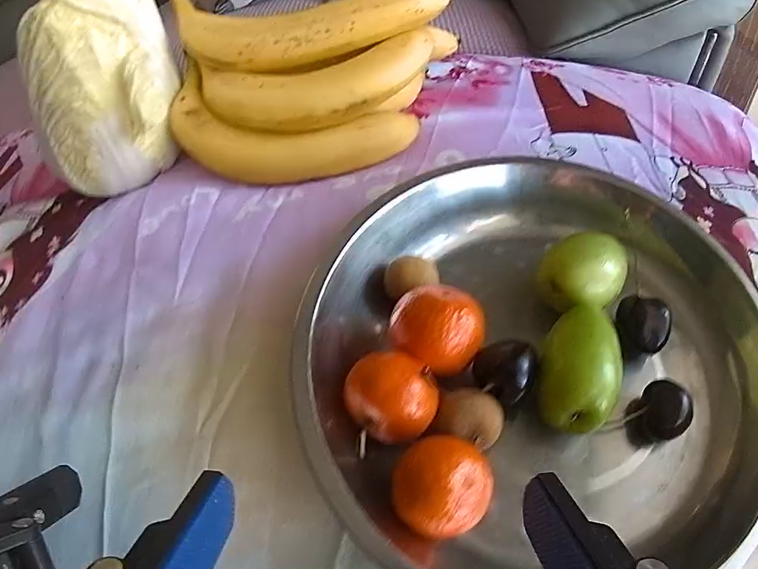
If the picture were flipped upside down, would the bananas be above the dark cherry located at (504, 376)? No.
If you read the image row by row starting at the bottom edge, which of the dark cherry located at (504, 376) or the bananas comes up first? The dark cherry.
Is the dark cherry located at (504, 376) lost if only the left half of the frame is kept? Yes.
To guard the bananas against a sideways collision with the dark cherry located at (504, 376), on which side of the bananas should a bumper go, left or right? Right.
